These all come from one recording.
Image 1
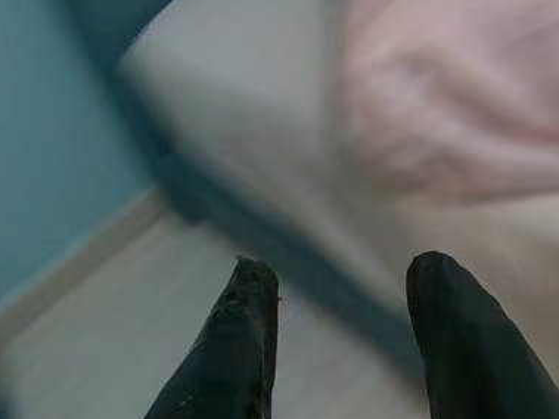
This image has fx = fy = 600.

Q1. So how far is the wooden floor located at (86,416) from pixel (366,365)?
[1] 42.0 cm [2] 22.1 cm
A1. [1] 42.0 cm

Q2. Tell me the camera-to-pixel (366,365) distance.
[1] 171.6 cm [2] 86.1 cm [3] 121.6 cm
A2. [2] 86.1 cm

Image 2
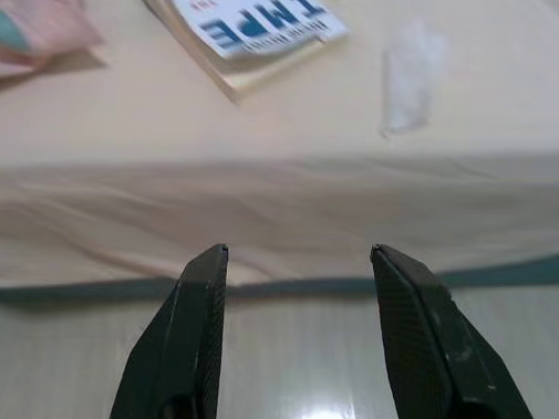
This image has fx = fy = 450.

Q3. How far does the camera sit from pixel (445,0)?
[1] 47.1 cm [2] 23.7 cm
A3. [1] 47.1 cm

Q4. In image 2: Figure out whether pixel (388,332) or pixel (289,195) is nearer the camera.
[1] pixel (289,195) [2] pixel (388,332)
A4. [2] pixel (388,332)

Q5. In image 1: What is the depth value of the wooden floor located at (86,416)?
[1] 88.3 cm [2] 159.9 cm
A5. [1] 88.3 cm

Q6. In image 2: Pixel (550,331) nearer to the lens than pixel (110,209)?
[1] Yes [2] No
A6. [2] No

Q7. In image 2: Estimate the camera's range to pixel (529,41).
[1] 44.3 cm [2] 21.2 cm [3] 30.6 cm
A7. [1] 44.3 cm

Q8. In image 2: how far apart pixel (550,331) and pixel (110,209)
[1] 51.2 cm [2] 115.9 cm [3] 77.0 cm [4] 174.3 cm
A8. [3] 77.0 cm

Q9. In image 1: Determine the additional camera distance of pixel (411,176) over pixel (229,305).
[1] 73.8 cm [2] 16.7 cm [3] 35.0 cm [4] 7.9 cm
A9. [3] 35.0 cm

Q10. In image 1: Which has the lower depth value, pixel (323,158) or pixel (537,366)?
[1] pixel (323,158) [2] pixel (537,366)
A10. [2] pixel (537,366)

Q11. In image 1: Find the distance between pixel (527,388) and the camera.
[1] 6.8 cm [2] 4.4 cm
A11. [1] 6.8 cm

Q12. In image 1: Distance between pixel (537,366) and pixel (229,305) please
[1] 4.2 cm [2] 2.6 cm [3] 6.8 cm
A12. [1] 4.2 cm

